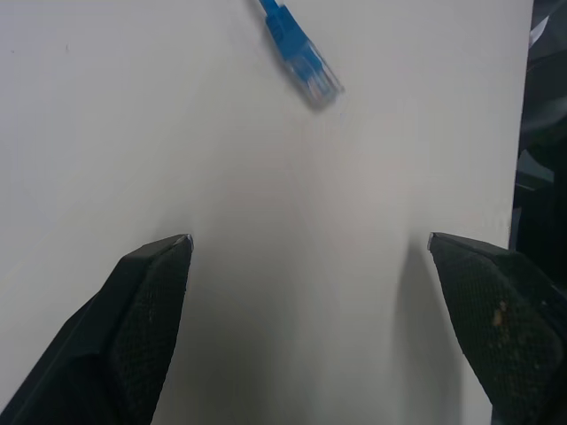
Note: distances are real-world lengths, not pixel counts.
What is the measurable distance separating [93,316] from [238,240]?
49mm

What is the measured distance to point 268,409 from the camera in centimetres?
9.0

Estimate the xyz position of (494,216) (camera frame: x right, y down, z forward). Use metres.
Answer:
(0.073, 0.001, 0.119)

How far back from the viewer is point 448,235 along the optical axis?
3.70 inches

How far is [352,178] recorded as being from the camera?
116mm

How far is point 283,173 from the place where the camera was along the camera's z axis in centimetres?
11.4

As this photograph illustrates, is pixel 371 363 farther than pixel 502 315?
Yes

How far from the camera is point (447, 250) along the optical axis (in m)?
0.09

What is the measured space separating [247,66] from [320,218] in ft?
0.20

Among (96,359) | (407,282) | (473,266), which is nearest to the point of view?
(96,359)

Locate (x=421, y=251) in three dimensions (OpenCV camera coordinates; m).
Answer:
(0.044, 0.012, 0.111)

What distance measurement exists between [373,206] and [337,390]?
0.183 feet

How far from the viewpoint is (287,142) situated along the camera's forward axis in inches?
4.61

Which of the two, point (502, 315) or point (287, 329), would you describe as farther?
point (287, 329)

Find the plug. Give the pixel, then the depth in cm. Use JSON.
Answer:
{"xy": [312, 79], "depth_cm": 12.2}

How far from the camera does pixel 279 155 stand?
0.379 feet

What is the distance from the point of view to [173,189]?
0.352 feet

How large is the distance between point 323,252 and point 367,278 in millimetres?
15
